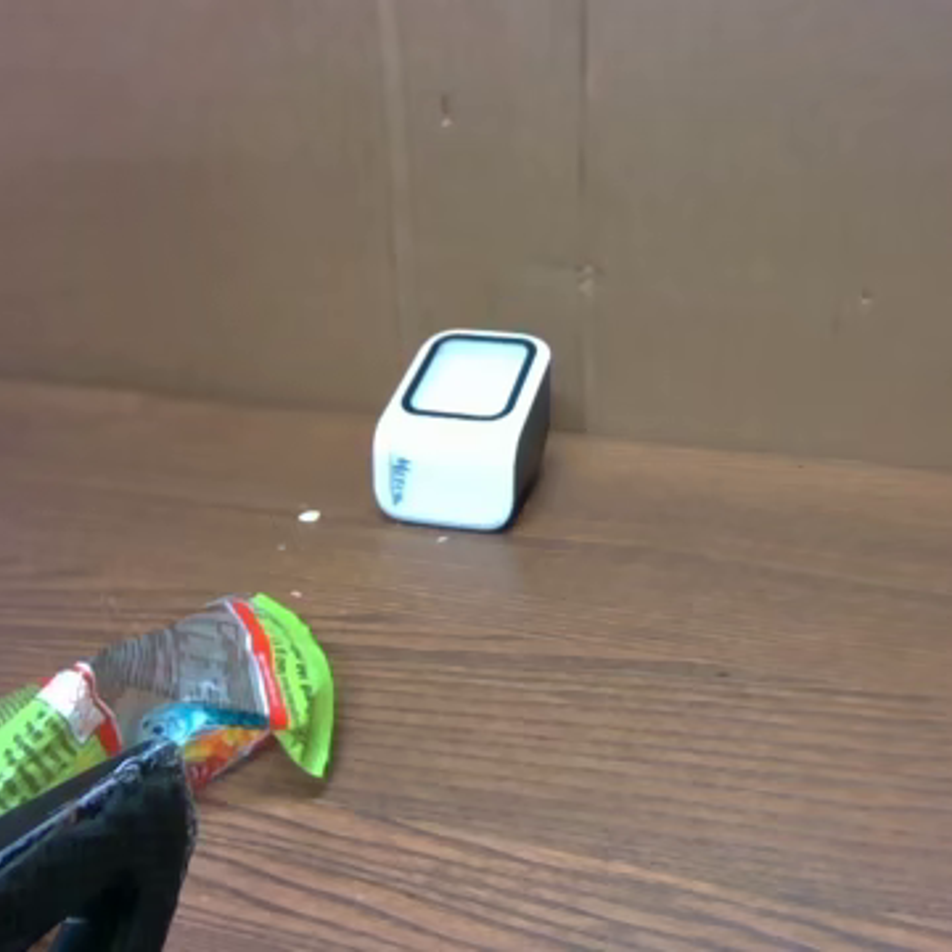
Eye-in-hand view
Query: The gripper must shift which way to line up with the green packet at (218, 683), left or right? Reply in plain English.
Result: The lateral correction needed for the green packet at (218, 683) is to the left.
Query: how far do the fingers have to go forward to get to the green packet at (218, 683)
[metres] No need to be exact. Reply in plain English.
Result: The approach depth from the fingertips to the green packet at (218, 683) is about 0.20 metres.
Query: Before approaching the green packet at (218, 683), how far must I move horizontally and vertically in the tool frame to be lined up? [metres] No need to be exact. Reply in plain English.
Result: The alignment correction needed for the green packet at (218, 683) in the gripper's frame is 0.15 metres to the left and 0.14 metres down.
